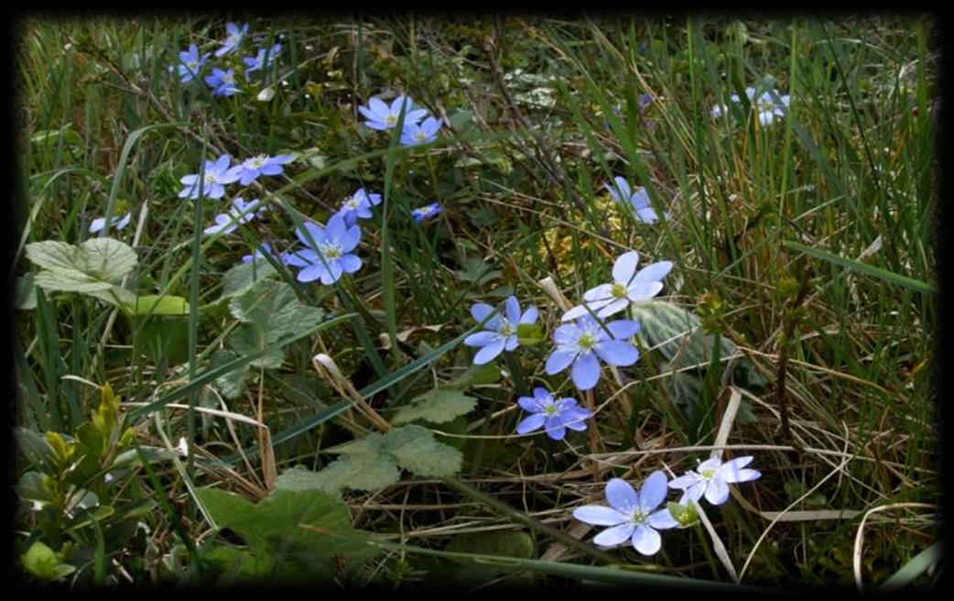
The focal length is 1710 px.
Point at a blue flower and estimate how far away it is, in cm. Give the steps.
Position in the image: (622, 287)
Edges: (563, 321), (672, 261)
Apparent size = sqrt((672 - 563)^2 + (321 - 261)^2) = 124 px
Physical size ≈ 3.4 cm
Distance from the camera = focal length * physical size / apparent size = 1710 * 3.4 / 124 = 46.9 cm
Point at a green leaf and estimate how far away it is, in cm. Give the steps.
Position in the image: (288, 532)
Edges: (202, 502), (370, 557)
Apparent size = sqrt((370 - 202)^2 + (557 - 502)^2) = 177 px
Physical size ≈ 4.4 cm
Distance from the camera = focal length * physical size / apparent size = 1710 * 4.4 / 177 = 42.5 cm
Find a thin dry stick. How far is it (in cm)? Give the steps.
Position in the image: (861, 534)
Edges: (852, 565), (903, 503)
Apparent size = sqrt((903 - 852)^2 + (565 - 503)^2) = 80 px
Physical size ≈ 2.0 cm
Distance from the camera = focal length * physical size / apparent size = 1710 * 2.0 / 80 = 42.8 cm
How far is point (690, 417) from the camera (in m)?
0.482
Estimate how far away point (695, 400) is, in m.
0.484
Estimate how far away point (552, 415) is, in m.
0.473
